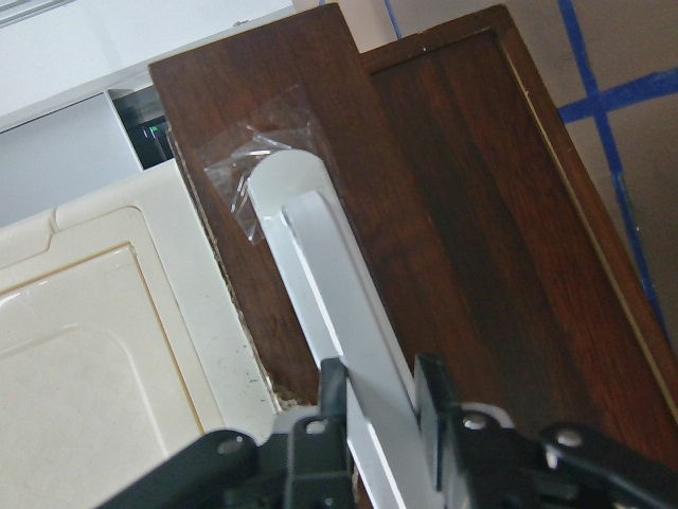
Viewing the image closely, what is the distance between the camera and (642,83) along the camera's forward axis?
0.692 feet

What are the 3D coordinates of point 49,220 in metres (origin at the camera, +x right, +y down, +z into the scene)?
(-0.157, -0.017, 0.260)

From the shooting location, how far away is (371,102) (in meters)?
0.189

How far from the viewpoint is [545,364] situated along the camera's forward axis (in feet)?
0.846

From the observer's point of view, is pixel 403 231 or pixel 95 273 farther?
pixel 95 273

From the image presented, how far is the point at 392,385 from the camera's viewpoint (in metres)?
0.143

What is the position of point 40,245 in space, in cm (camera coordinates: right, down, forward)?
(-15.9, -0.4, 25.6)

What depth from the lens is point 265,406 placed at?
0.833ft

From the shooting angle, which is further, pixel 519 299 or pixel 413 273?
pixel 519 299

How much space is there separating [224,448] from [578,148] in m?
0.243

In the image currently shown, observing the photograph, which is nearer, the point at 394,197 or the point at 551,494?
the point at 551,494

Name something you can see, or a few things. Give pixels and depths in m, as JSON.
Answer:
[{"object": "white bar", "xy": [328, 255], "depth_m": 0.145}]

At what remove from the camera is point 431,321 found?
187 millimetres

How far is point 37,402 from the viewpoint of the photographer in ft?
0.820

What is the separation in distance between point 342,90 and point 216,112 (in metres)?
0.048

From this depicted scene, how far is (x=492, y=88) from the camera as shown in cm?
27.2

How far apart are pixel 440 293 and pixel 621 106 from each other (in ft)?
0.422

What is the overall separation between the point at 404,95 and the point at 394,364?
172 mm
